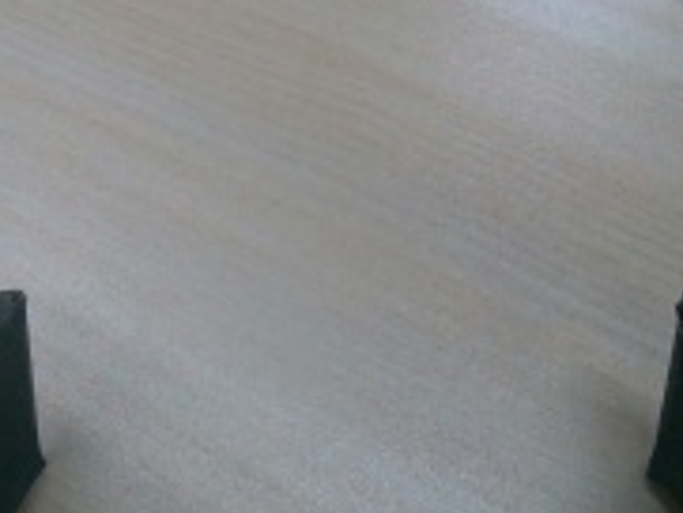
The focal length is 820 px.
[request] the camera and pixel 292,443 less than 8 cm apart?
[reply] No
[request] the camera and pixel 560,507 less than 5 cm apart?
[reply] No
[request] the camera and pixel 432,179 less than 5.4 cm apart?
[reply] No
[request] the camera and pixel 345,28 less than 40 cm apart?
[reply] Yes
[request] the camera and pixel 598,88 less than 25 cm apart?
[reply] Yes
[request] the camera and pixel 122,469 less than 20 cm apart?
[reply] Yes
